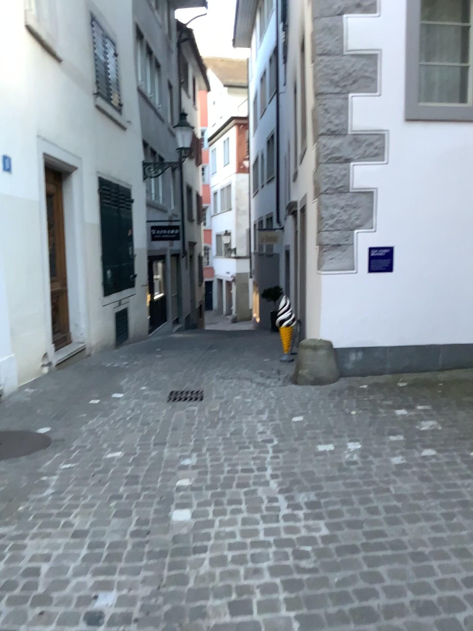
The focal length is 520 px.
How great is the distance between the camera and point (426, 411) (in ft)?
14.5

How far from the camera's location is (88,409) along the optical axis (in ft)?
16.1

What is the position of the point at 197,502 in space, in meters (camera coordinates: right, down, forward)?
(-0.21, 1.08, 2.91)

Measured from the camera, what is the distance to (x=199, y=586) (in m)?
2.13

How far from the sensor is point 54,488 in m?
3.16

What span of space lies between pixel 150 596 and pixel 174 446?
5.97ft

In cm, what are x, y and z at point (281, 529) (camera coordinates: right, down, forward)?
(22, 108, 256)

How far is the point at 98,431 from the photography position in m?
4.27

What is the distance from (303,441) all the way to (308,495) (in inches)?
36.0

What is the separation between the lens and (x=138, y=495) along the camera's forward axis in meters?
3.04

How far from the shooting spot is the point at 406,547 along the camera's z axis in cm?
233

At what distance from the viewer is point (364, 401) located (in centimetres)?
485

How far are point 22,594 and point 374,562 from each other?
146cm

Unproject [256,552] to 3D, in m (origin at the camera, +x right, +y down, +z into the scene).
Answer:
(0.09, 1.10, 2.37)

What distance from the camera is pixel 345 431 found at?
3.99 meters
